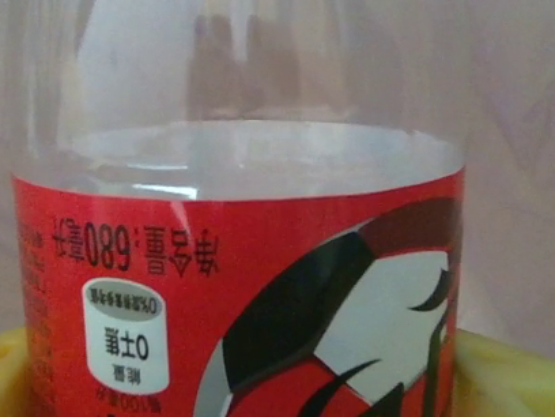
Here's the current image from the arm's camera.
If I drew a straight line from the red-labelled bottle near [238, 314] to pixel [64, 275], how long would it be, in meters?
0.021 meters.
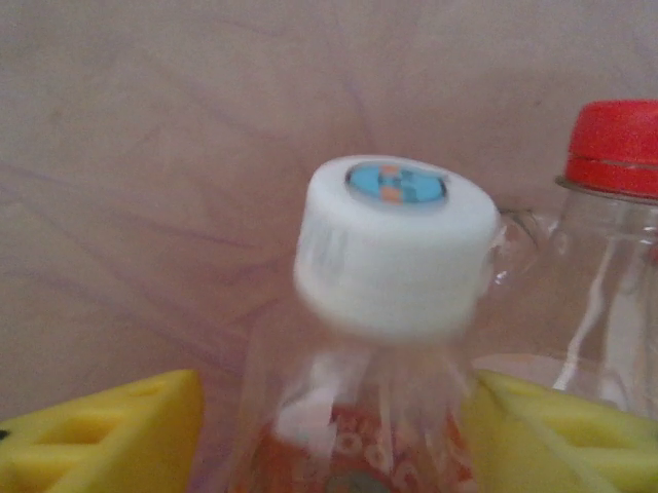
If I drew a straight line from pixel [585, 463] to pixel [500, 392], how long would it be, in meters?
0.022 meters.
